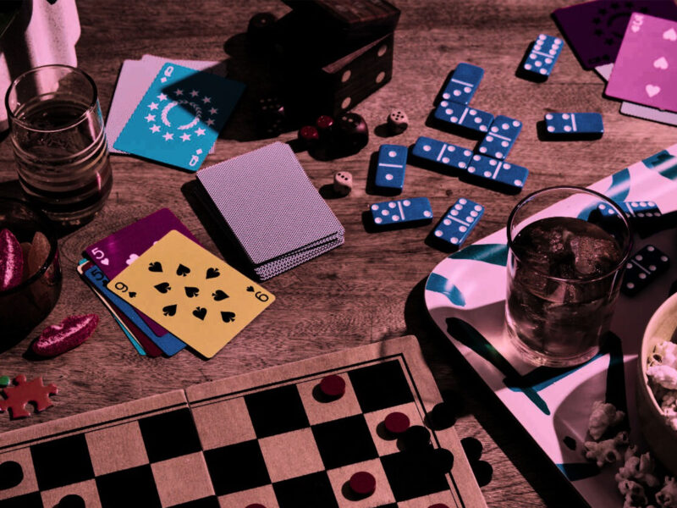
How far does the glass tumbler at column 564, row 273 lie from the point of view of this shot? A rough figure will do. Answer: 63 cm
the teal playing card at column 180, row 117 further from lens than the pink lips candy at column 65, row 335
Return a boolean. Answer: true
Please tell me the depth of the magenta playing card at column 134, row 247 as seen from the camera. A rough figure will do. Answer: 70 cm
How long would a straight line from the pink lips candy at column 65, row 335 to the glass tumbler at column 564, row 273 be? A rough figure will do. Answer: 27 cm
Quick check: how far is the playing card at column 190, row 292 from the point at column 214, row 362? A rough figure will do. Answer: 5 cm
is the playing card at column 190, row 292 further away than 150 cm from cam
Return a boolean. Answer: false
